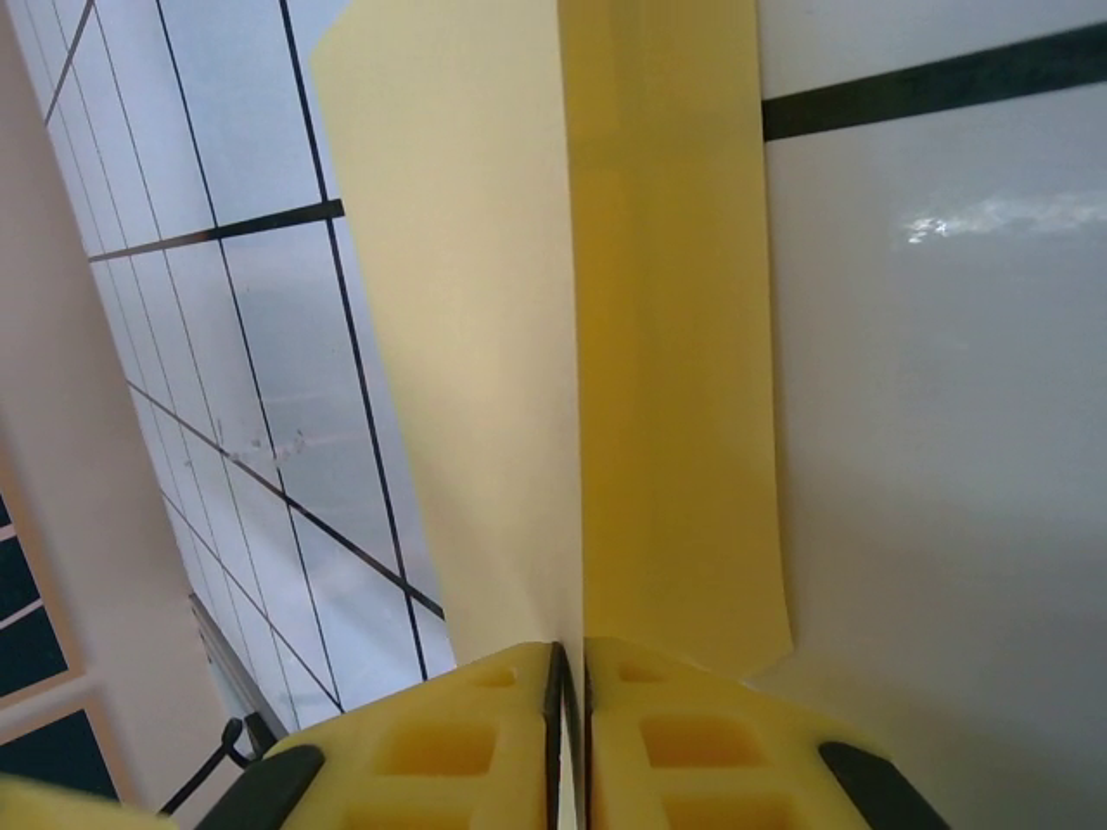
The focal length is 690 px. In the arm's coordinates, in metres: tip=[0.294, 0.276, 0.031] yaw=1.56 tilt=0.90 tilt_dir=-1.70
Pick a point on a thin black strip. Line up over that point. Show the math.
Thin black strip: at (1069, 59)
Spot straight below the gripper: (629, 638)
Gap right in the image ≈ 0.038 m
Gap up in the image ≈ 0.071 m
Image right, in the arm's axes = (cos(yaw), sin(yaw)) = (cos(1.56), sin(1.56)) = (0.011, 1.000)
Image up, in the arm's axes = (-sin(yaw), cos(yaw)) = (-1.000, 0.011)
Move = gap right · image right + gap up · image up = 0.038 · (0.011, 1.000) + 0.071 · (-1.000, 0.011) = (-0.071, 0.039) m
Goal = tip + move = (0.294, 0.276) + (-0.071, 0.039) = (0.223, 0.315) m
Length of the move = √((-0.071)² + 0.039²) = 0.081 m
Already lined up (within 0.02 m)? 0.081 ≥ 0.02, so no
